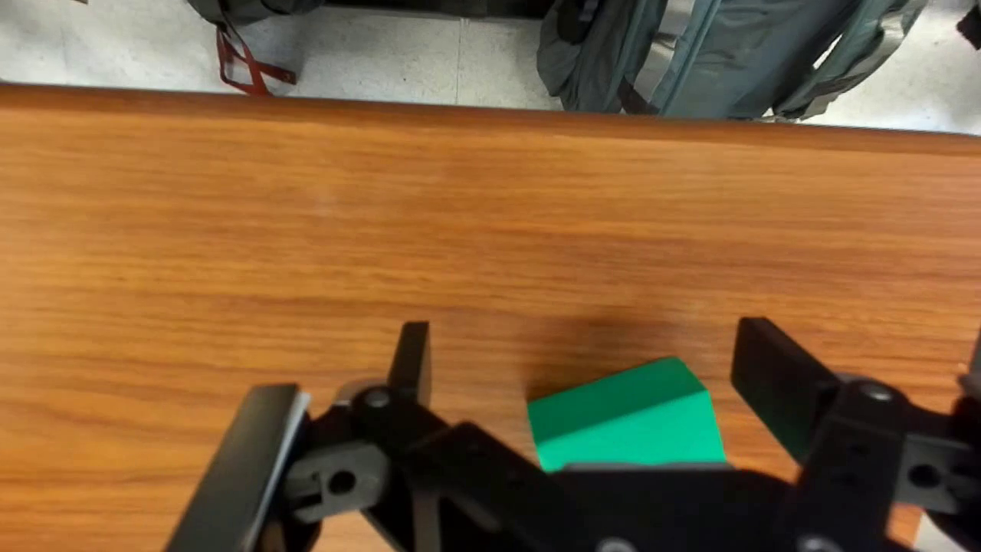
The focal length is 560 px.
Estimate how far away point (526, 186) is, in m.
0.208
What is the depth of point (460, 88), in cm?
97.2
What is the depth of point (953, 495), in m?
0.112
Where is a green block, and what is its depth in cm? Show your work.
Position in the image: (634, 418)
Edges: (530, 419), (712, 409)
Apparent size = √((712 − 530)² + (419 − 409)²) = 182 px
True size ≈ 6.5 cm
Depth = focal length × true size / apparent size = 560 × 6.5 / 182 = 20.0 cm
